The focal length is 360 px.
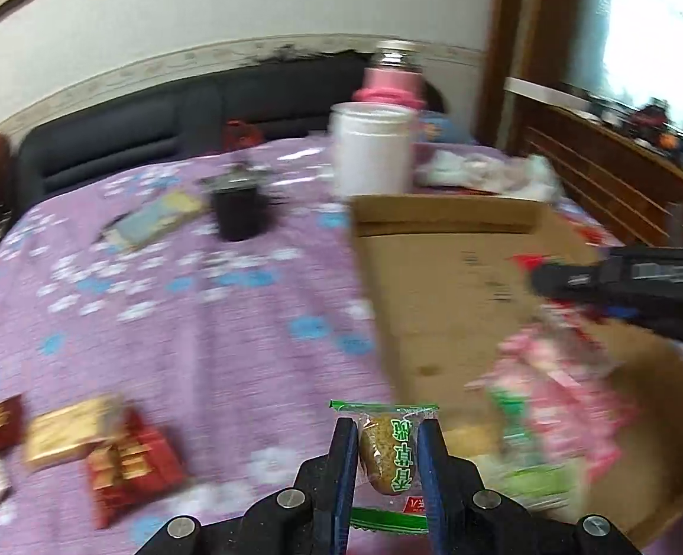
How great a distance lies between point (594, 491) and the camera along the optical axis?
13.6 centimetres

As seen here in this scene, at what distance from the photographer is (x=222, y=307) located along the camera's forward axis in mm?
259

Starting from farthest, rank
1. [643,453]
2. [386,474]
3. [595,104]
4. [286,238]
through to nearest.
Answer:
[595,104] > [286,238] > [643,453] > [386,474]

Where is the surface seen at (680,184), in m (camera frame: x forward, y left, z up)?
(0.563, -0.783, 0.270)

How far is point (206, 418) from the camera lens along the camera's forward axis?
0.613 feet

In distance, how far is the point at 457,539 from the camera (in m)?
0.06

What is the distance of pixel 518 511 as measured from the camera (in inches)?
2.42

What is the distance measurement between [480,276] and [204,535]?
0.889 ft

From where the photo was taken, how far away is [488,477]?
13.4 cm

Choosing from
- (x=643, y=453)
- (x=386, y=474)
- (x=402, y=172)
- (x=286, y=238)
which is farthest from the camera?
(x=402, y=172)

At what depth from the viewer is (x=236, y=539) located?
0.208 ft

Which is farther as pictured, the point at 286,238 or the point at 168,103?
the point at 168,103

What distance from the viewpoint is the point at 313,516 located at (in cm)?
7.0

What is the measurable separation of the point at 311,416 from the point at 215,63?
157.7 cm

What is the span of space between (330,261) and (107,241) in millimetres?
273

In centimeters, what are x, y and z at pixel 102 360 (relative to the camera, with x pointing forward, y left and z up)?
(22.1, 17.8, -5.2)

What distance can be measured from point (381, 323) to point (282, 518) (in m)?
0.18

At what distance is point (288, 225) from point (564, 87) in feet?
4.52

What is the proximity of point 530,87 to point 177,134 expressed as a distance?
1262mm

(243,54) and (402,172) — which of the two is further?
(243,54)

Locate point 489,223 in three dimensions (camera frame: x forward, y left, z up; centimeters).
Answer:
(33.5, -14.3, 5.6)

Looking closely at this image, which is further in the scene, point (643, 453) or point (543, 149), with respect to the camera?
point (543, 149)

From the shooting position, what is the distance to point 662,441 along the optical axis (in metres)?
0.15
